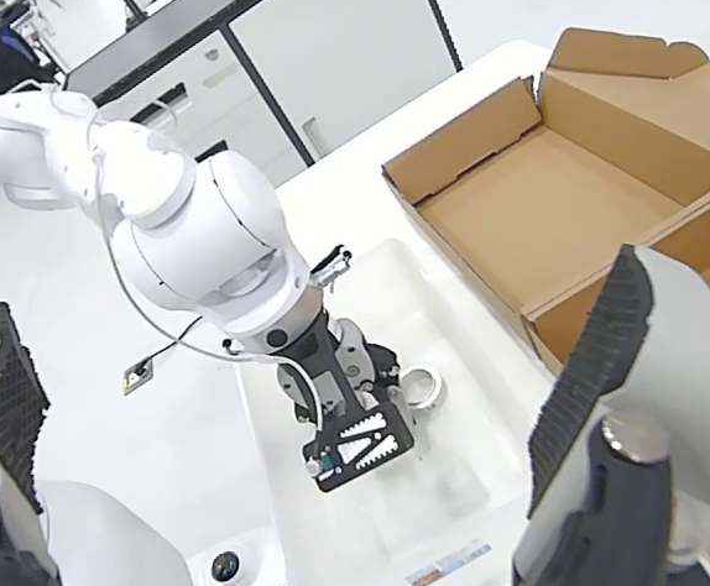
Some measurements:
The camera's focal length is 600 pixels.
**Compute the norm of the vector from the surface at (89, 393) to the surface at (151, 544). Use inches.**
71.7 inches

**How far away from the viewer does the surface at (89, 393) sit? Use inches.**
86.0 inches

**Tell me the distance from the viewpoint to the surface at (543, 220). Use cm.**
64.6 centimeters

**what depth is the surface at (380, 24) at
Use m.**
1.014 meters

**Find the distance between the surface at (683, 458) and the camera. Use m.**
0.082 meters

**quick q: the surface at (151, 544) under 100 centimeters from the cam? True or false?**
true

